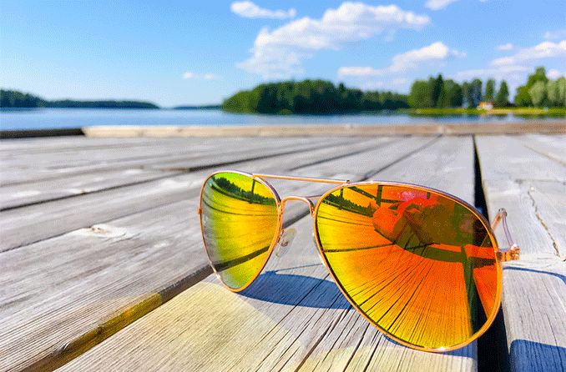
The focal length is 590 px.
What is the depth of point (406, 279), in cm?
22.0
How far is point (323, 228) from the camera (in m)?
0.24
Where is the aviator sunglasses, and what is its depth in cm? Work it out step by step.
Pixel: (371, 251)
Endpoints: (200, 203), (501, 286)
Apparent size = sqrt((501 - 200)**2 + (286 - 203)**2) = 312 px
Actual size ~ 11.8 cm
Depth = focal length * actual size / apparent size = 590 * 11.8 / 312 = 22.3 cm
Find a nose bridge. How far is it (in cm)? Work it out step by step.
Pixel: (298, 199)
Endpoints: (281, 200), (314, 205)
Apparent size = sqrt((314 - 281)**2 + (205 - 200)**2) = 33 px
Actual size ~ 1.4 cm
Depth = focal length * actual size / apparent size = 590 * 1.4 / 33 = 25.0 cm
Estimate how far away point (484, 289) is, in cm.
20.5
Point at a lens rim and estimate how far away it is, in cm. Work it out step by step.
Pixel: (442, 194)
Endpoints: (320, 196), (494, 316)
Apparent size = sqrt((494 - 320)**2 + (316 - 196)**2) = 211 px
Actual size ~ 7.1 cm
Depth = focal length * actual size / apparent size = 590 * 7.1 / 211 = 19.9 cm
